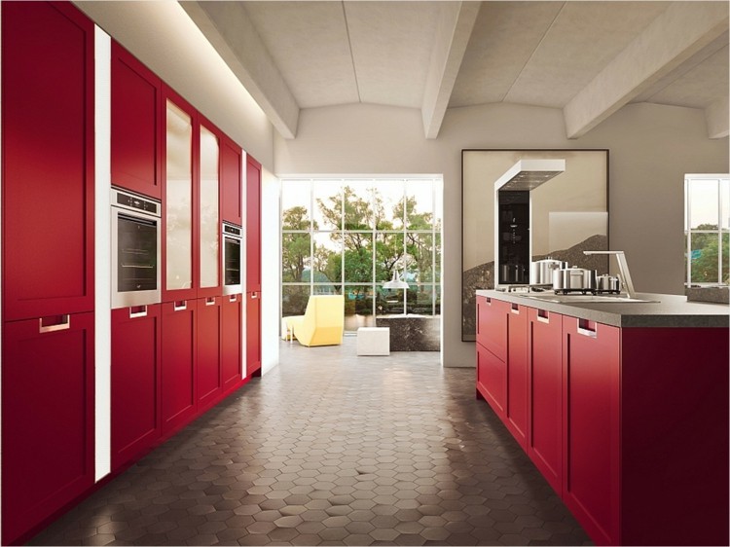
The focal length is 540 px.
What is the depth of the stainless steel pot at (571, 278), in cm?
347.9
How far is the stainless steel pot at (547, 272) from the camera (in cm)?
444.5
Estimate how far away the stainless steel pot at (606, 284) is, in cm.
343.8
